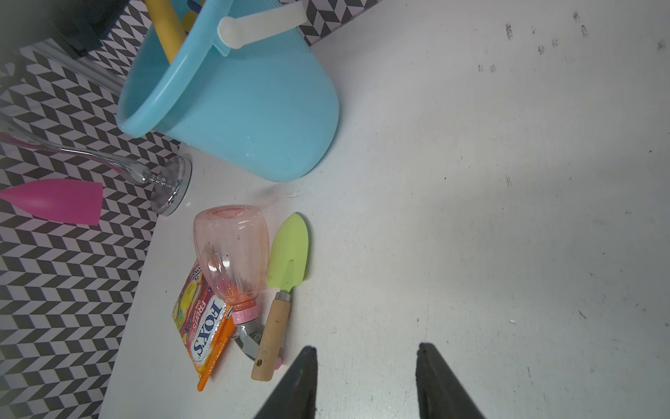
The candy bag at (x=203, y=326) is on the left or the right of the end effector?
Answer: To grasp the candy bag at (x=203, y=326), the jaws have to slide left.
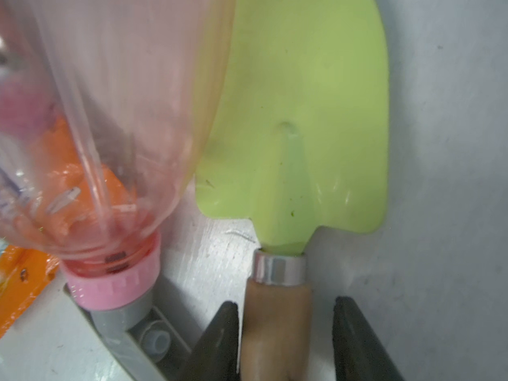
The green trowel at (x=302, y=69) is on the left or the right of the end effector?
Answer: To grasp the green trowel at (x=302, y=69), the jaws have to slide right.
